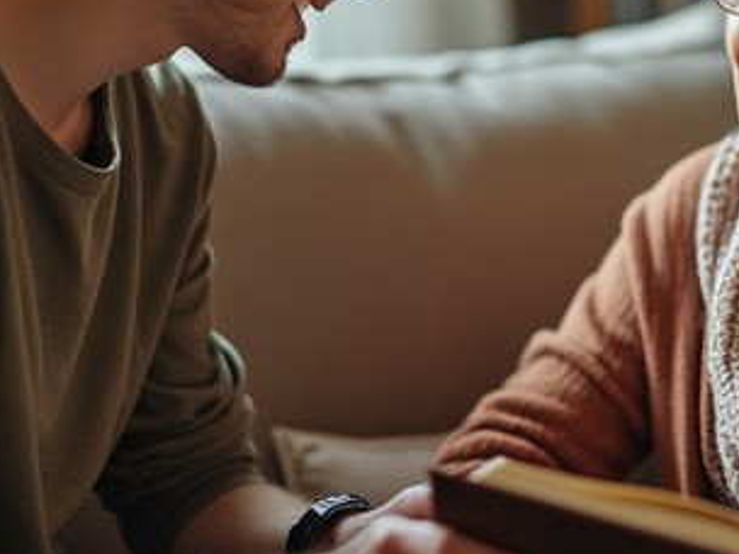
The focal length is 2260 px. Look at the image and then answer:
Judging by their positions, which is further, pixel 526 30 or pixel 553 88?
pixel 526 30

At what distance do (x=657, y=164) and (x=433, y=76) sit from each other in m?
0.25

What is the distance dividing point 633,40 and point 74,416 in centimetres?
112

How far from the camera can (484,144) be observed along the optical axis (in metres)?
2.29

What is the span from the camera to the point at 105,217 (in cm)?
163

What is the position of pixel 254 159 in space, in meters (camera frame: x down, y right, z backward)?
(-0.11, -0.11, -2.16)

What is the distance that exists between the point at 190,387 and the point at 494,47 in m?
1.63

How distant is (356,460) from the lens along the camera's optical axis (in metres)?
2.08

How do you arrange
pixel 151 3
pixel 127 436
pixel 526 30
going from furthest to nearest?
pixel 526 30 → pixel 127 436 → pixel 151 3

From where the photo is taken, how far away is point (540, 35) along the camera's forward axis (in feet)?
12.3

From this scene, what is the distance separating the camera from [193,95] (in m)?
1.78

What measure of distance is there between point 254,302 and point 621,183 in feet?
1.39

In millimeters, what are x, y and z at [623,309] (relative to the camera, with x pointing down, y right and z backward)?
(29, 220, -1955)

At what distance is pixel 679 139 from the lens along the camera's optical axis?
7.78 ft

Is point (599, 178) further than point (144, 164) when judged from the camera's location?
Yes

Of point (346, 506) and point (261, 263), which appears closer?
point (346, 506)

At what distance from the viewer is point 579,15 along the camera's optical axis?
3.45 meters

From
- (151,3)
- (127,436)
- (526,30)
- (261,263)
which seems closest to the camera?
(151,3)

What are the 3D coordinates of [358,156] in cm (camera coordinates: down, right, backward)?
(-12, -1, -223)

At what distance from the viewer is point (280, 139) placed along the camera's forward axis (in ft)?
7.20

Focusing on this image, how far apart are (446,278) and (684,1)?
1303 millimetres

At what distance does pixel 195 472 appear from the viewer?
71.4 inches

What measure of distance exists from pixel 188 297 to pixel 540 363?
0.35 m
